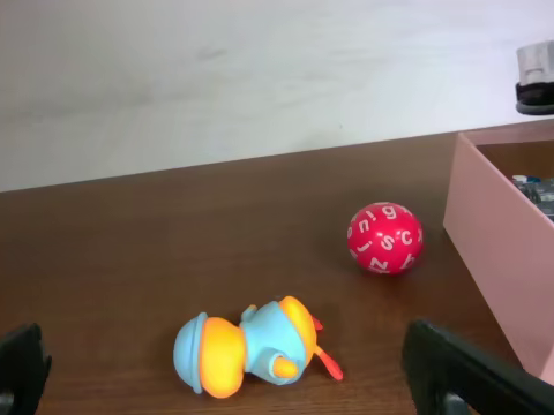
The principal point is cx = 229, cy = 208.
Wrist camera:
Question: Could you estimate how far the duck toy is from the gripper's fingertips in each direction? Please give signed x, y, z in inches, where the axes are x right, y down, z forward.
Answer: (1.0, 2.3, 6.0)

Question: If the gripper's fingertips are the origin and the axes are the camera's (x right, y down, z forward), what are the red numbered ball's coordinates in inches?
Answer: (5.2, -0.6, 8.8)

